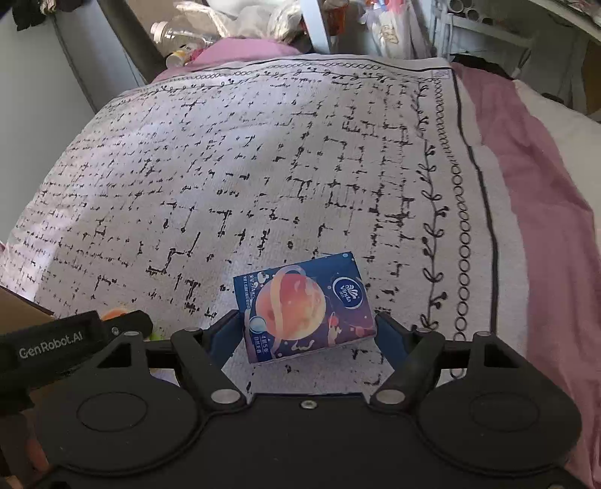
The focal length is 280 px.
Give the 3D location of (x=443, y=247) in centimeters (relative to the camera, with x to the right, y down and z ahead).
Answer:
(10.1, 0.0, 19.5)

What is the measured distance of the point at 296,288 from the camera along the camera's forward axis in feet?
0.440

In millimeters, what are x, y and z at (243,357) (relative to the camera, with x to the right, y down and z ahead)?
(-42, 70, 167)

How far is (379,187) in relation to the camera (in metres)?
0.230

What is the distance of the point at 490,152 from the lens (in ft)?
0.828

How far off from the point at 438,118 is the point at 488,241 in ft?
0.594

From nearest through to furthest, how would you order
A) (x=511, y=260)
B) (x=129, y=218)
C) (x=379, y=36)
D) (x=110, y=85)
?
(x=511, y=260) < (x=129, y=218) < (x=379, y=36) < (x=110, y=85)

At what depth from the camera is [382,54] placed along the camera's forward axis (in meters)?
0.625

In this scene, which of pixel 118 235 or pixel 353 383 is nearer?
pixel 353 383

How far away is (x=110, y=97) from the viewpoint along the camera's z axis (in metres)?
1.044

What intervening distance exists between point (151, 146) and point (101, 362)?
1.156ft

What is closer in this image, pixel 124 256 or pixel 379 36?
pixel 124 256

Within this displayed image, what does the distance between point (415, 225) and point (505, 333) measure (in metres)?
0.109

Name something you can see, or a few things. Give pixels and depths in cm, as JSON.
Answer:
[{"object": "pink sheet", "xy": [545, 210], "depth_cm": 18.9}, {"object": "orange planet", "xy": [304, 306], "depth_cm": 13.0}]

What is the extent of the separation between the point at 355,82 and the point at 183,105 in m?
0.267

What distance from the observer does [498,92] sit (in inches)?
11.71

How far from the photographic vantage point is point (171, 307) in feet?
0.620

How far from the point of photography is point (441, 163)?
0.244 metres
